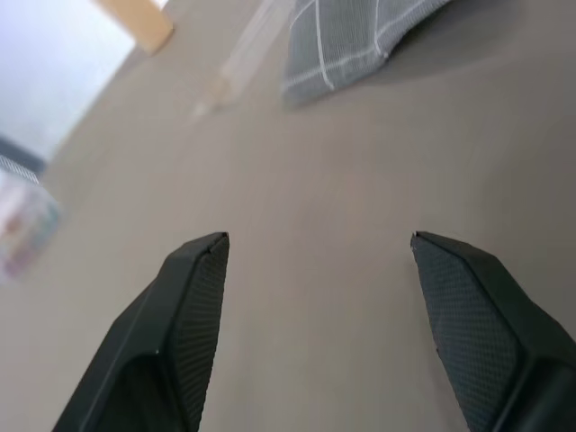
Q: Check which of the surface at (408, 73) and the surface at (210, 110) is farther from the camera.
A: surface at (210, 110)
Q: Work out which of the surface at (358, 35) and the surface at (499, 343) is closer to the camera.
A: surface at (499, 343)
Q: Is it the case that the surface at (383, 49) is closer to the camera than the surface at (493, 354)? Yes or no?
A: no
